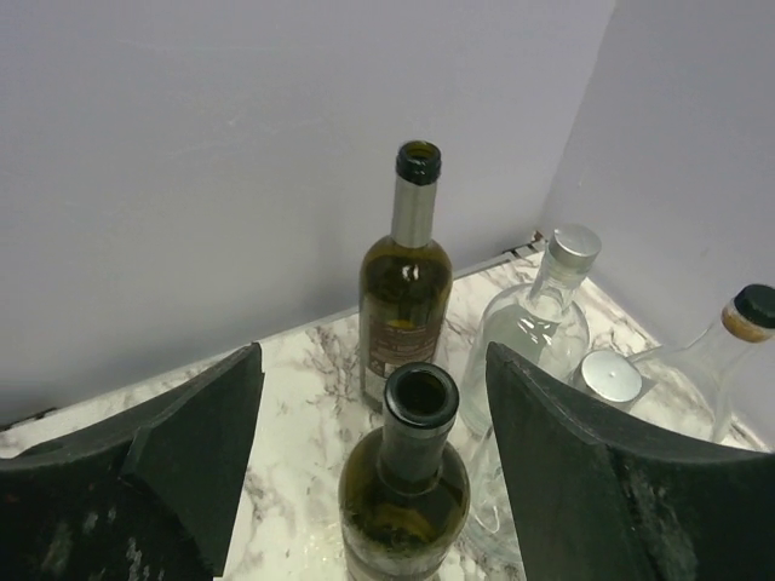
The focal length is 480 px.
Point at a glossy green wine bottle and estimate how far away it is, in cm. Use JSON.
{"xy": [405, 495], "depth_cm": 22.9}
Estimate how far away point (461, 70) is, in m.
0.453
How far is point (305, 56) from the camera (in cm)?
37.4
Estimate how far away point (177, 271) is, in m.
0.463
